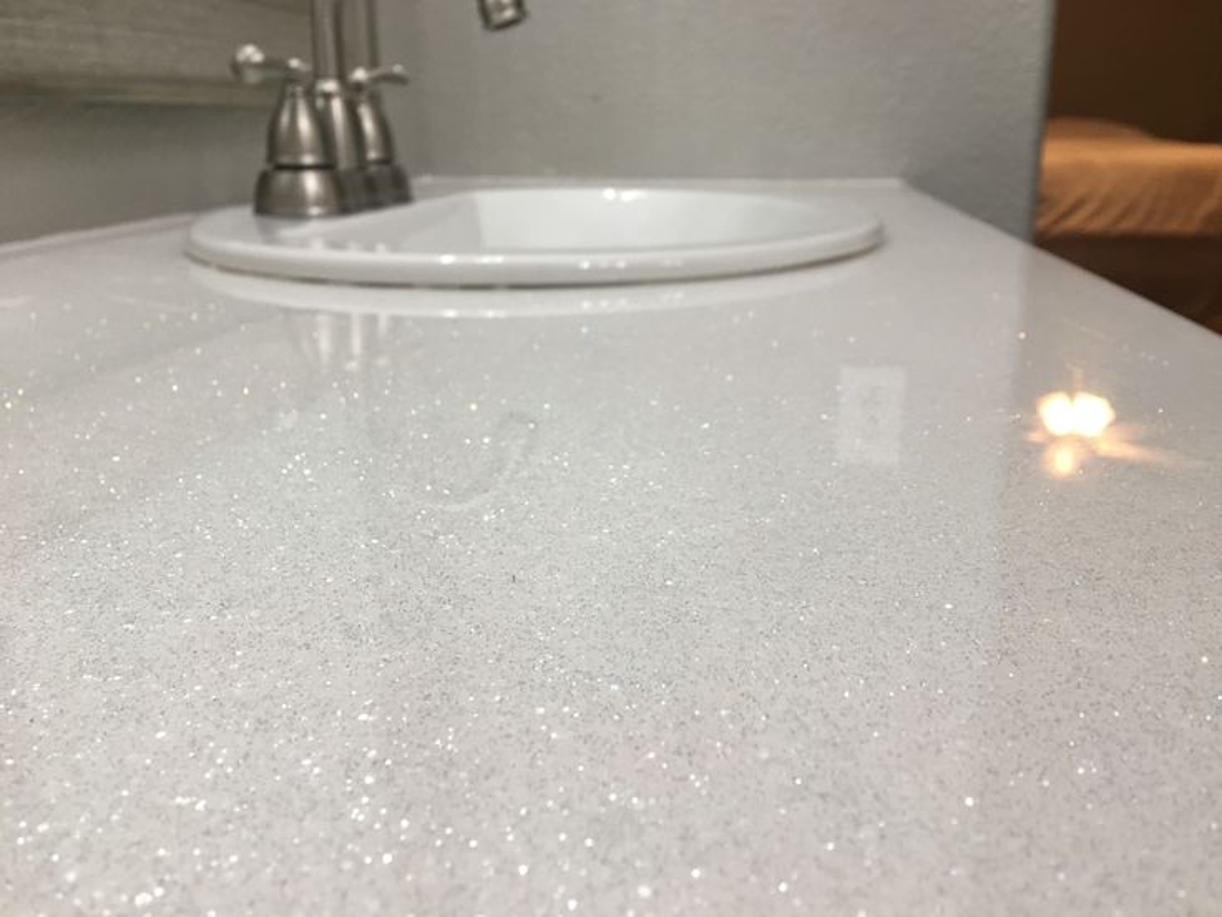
how far away is the faucet handle at x=268, y=67 from the camera in this shot Answer: About 1168 mm.
The sink rim, length end to end? Answer: About 387 mm.
Depth-wise, the chrome faucet base at x=299, y=191 or the sink rim: which comes first? Answer: The sink rim.
